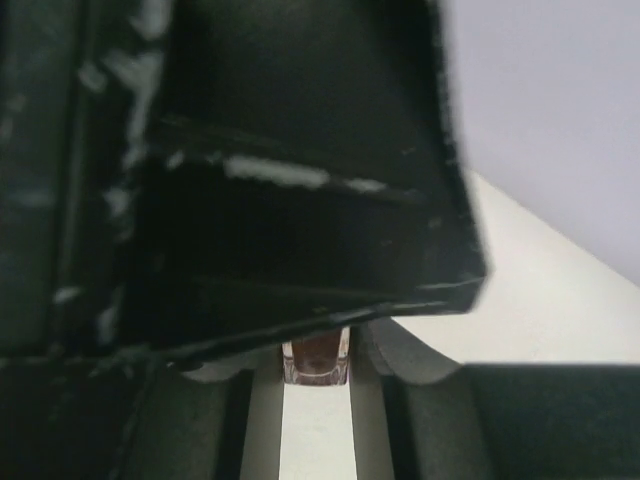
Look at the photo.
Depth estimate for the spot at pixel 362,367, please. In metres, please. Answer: 0.085 m
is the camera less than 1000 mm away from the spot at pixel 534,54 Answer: yes
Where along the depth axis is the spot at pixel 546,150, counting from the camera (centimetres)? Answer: 60.3 cm
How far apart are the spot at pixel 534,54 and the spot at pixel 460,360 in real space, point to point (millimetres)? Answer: 431 mm
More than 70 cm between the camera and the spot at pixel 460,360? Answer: no
